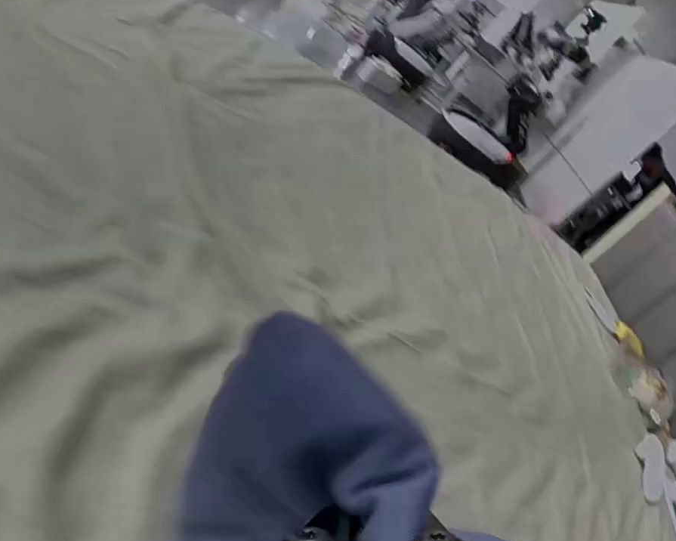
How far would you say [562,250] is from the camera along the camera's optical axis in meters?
1.136

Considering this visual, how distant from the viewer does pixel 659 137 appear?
7.183 feet

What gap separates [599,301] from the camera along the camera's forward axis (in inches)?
40.33

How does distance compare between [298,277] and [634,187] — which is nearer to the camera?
[298,277]

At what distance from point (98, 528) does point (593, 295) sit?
1189mm

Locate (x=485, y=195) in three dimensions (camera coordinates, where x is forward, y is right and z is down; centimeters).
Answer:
(101.5, 36.0, -19.2)

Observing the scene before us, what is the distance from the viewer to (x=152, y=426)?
0.232 m

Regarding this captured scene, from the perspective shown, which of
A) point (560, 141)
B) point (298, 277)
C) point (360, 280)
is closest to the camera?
point (298, 277)

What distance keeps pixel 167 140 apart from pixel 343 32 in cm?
484.4

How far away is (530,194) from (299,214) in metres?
3.351

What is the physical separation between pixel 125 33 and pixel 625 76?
12.586ft

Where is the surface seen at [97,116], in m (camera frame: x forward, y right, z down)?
(0.390, -0.250, -0.164)

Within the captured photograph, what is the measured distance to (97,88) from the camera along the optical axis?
424 mm

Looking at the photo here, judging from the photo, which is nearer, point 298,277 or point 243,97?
point 298,277

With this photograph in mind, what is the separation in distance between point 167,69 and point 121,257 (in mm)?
368

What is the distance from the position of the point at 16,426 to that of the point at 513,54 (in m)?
3.045

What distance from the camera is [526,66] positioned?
93.11 inches

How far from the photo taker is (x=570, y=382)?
603 millimetres

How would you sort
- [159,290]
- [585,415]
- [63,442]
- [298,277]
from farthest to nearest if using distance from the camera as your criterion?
1. [585,415]
2. [298,277]
3. [159,290]
4. [63,442]

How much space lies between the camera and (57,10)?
1.641 feet

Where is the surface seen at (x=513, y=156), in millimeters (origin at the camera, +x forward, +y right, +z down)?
(2757, 1194, -813)

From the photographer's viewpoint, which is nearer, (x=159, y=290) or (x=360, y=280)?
(x=159, y=290)

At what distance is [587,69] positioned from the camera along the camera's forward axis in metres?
2.323
